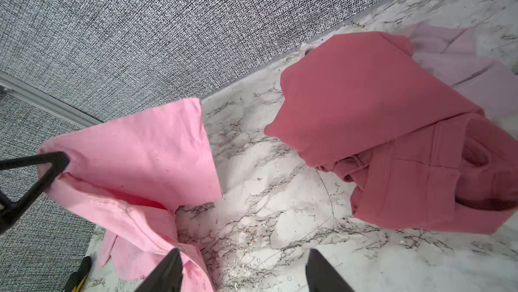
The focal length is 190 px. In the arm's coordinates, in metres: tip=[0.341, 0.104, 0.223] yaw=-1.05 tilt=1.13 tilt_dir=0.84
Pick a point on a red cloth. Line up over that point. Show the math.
Red cloth: at (375, 123)
Where the gripper would land: (334, 273)
Gap right in the picture ≈ 0.091 m
Gap up in the picture ≈ 0.126 m
Picture right, in the arm's axes = (cos(yaw), sin(yaw)) = (cos(-1.05), sin(-1.05)) = (0.498, -0.867)
Picture up, in the arm's axes = (-sin(yaw), cos(yaw)) = (0.867, 0.498)
Move = gap right × picture right + gap up × picture up = 0.091 × (0.498, -0.867) + 0.126 × (0.867, 0.498) = (0.155, -0.016) m
New position = tip + move = (0.341, 0.104) + (0.155, -0.016) = (0.496, 0.088) m
Distance to move = √(0.155² + (-0.016)²) = 0.156 m
Lined up before the move (within 0.02 m)? 0.156 ≥ 0.02, so no
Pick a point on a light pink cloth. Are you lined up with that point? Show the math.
Light pink cloth: at (441, 47)
Where the gripper would land: (334, 273)
Gap right in the picture ≈ 0.211 m
Gap up in the picture ≈ 0.256 m
Picture right, in the arm's axes = (cos(yaw), sin(yaw)) = (cos(-1.05), sin(-1.05)) = (0.498, -0.867)
Picture up, in the arm's axes = (-sin(yaw), cos(yaw)) = (0.867, 0.498)
Move = gap right × picture right + gap up × picture up = 0.211 × (0.498, -0.867) + 0.256 × (0.867, 0.498) = (0.327, -0.055) m
New position = tip + move = (0.341, 0.104) + (0.327, -0.055) = (0.668, 0.049) m
Distance to move = √(0.327² + (-0.055)²) = 0.332 m
Lined up (within 0.02 m)? 0.332 ≥ 0.02, so no
